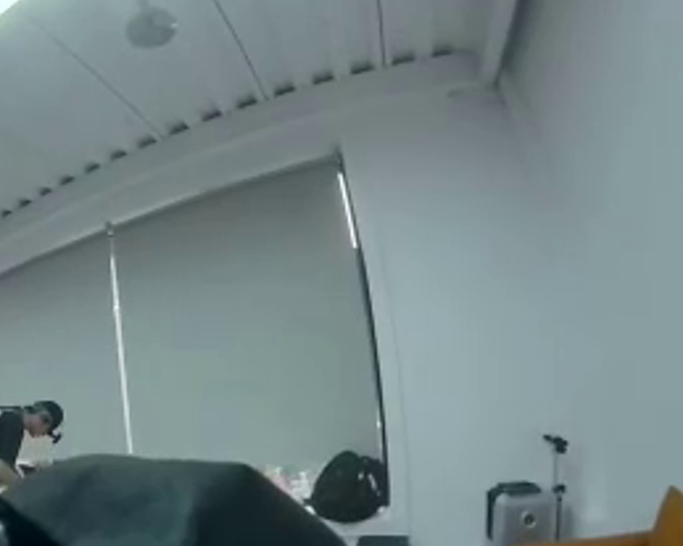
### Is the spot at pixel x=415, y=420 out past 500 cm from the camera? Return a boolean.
False

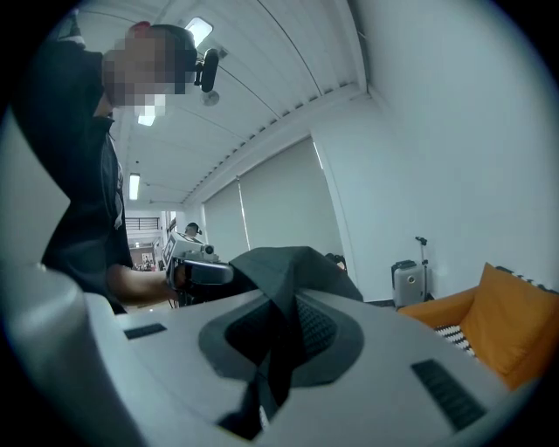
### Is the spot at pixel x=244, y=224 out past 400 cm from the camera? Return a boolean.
False

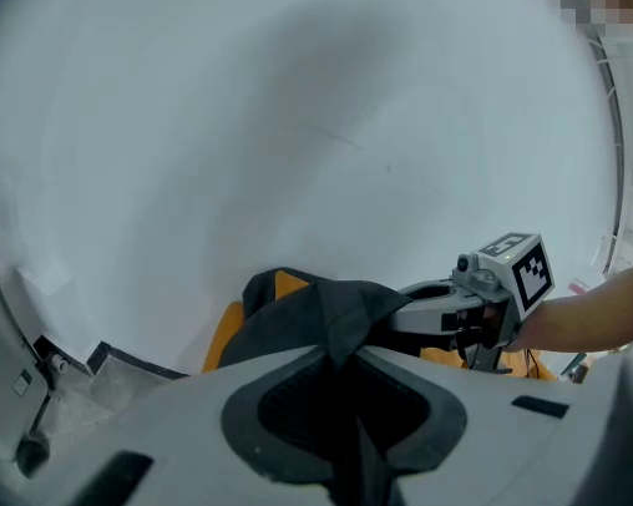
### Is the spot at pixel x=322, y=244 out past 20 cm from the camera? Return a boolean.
True

